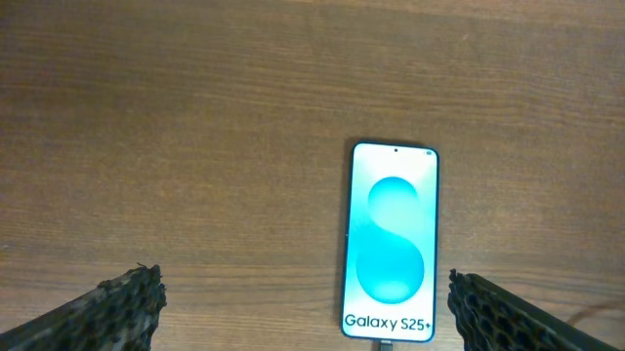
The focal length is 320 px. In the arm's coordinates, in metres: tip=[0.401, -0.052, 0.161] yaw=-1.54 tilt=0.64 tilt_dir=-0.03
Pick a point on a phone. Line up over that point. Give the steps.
Phone: at (389, 274)
Going straight down, the gripper lands at: (301, 254)
Error right in the image ≈ 0.071 m
Error up in the image ≈ -0.015 m
Image right, in the arm's axes = (cos(yaw), sin(yaw)) = (cos(-1.54), sin(-1.54)) = (0.031, -1.000)
Image up, in the arm's axes = (-sin(yaw), cos(yaw)) = (1.000, 0.031)
Move = error right · image right + error up · image up = 0.071 · (0.031, -1.000) + (-0.015) · (1.000, 0.031) = (-0.013, -0.071) m
New position = tip + move = (0.401, -0.052) + (-0.013, -0.071) = (0.388, -0.123) m
Length of the move = √((-0.013)² + (-0.071)²) = 0.072 m
Lined up before moving (within 0.02 m)? 0.072 ≥ 0.02, so no
